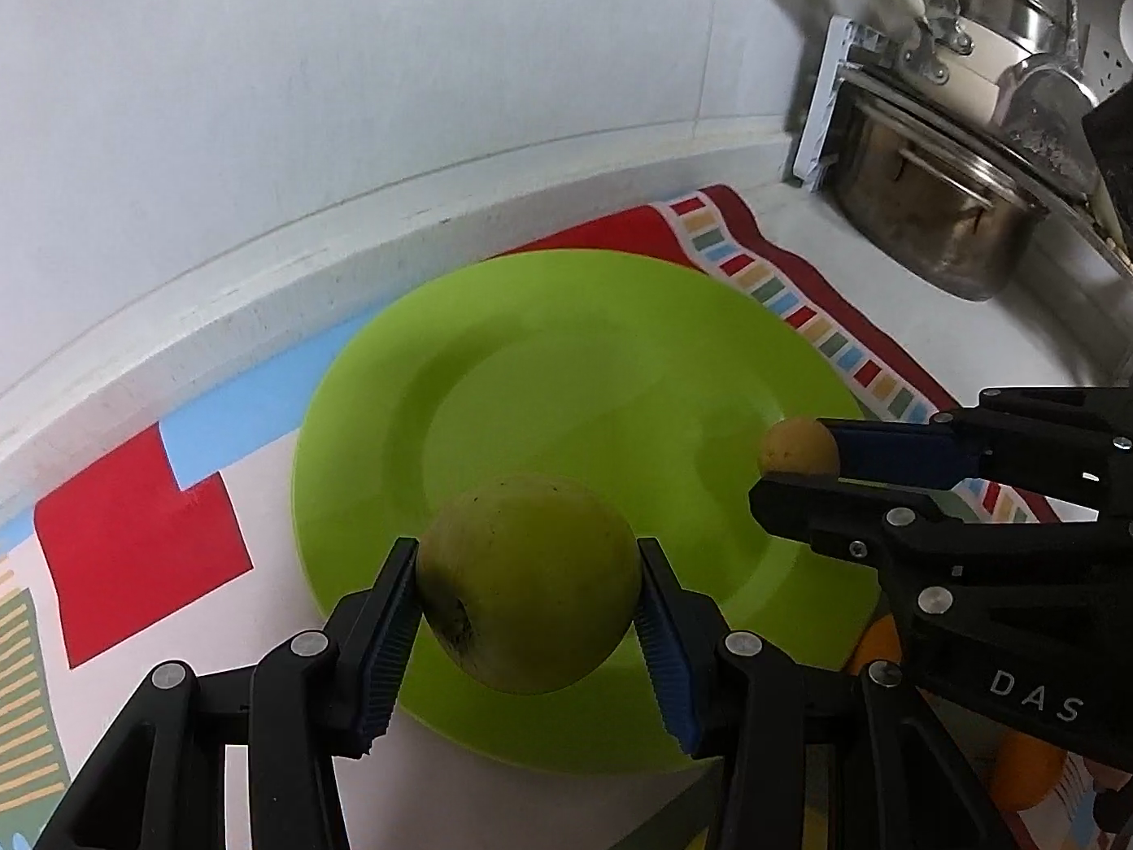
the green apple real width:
45mm.
